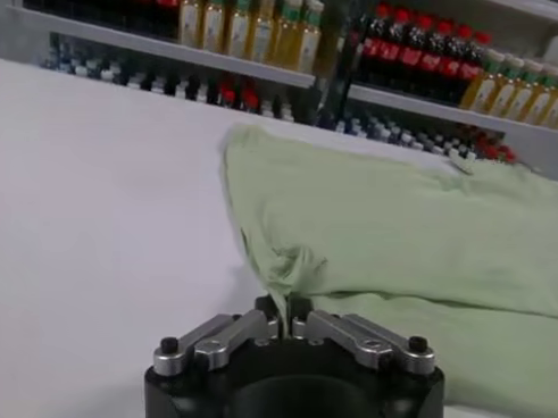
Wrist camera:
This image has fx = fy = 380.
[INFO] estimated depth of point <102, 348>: 190 mm
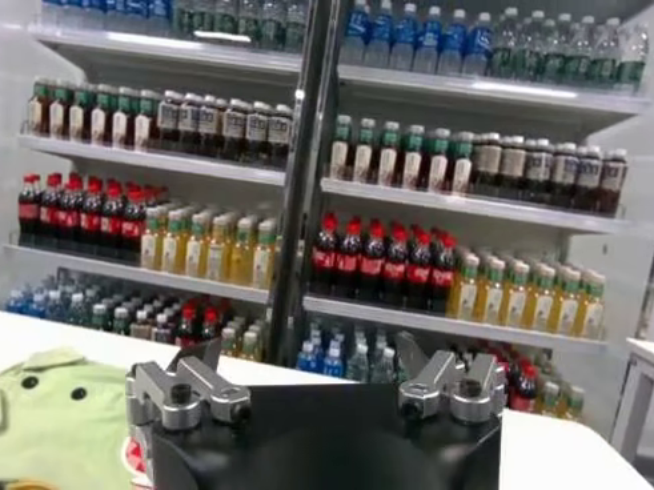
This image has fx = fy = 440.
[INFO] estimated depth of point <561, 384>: 1372 mm
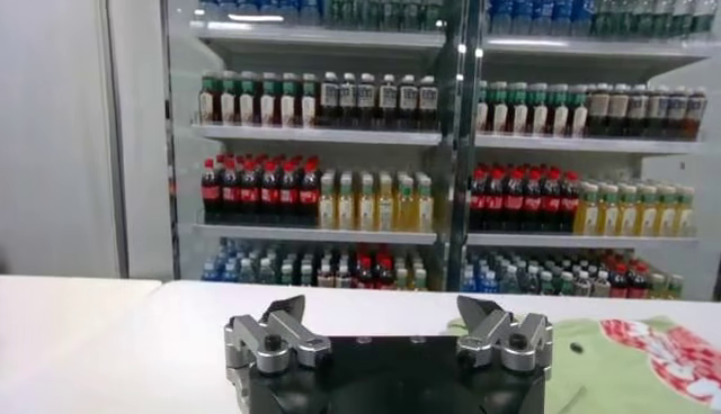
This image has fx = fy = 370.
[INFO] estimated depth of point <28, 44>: 1781 mm
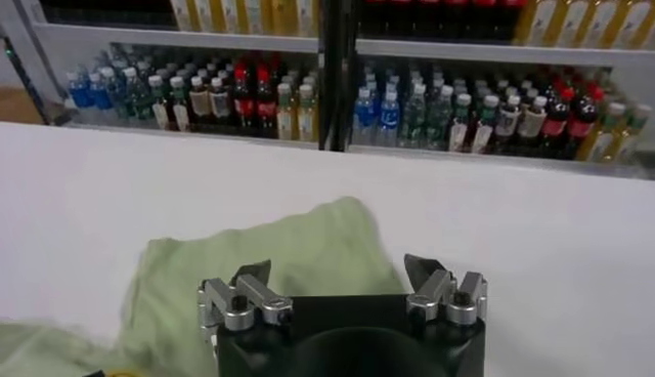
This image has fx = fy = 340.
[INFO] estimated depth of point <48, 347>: 188 mm
